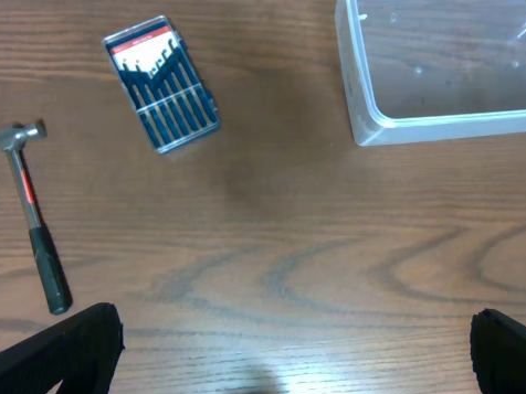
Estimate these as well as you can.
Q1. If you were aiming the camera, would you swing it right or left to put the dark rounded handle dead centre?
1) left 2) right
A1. 1) left

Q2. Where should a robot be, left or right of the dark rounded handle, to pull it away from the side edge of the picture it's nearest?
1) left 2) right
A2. 2) right

